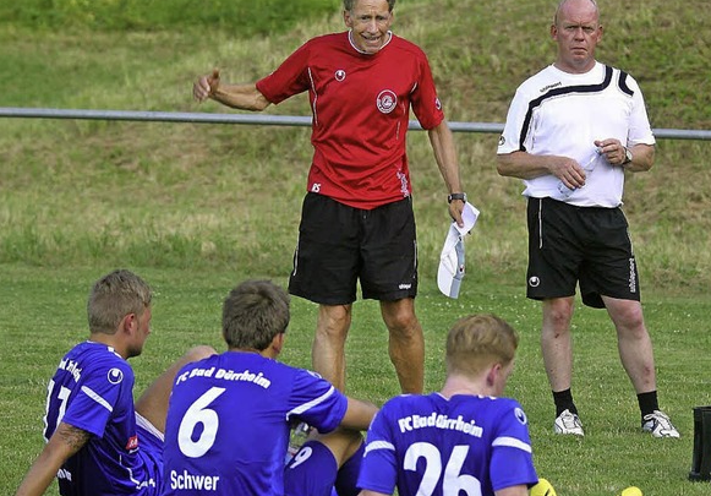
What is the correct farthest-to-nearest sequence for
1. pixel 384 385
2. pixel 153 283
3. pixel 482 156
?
1. pixel 482 156
2. pixel 153 283
3. pixel 384 385

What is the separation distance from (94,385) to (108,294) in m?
0.45

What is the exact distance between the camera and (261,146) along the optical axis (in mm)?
43999

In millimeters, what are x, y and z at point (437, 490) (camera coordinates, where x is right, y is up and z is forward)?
(233, -690, 9313)

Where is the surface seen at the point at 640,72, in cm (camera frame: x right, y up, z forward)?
(386, 237, 4426)

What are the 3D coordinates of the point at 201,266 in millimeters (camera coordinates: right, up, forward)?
(-1445, -172, 30654)

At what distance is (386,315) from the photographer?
16.0 meters

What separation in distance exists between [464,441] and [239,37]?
68141 millimetres

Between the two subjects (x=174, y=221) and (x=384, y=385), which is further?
(x=174, y=221)

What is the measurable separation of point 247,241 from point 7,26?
47268mm

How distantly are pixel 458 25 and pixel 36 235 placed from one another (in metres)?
18.6

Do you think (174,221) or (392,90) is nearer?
(392,90)

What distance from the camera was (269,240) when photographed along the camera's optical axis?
32.0 metres

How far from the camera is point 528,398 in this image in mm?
18173

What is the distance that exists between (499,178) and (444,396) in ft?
98.0

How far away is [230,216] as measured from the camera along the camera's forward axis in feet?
118

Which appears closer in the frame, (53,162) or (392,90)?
(392,90)

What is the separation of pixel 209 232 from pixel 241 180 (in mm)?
8684

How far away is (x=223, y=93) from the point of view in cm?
1616

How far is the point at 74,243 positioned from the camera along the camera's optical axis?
1244 inches

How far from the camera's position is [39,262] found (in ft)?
101

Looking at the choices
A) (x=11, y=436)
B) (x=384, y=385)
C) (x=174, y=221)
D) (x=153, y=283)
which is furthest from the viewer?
(x=174, y=221)

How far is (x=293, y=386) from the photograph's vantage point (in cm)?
1053
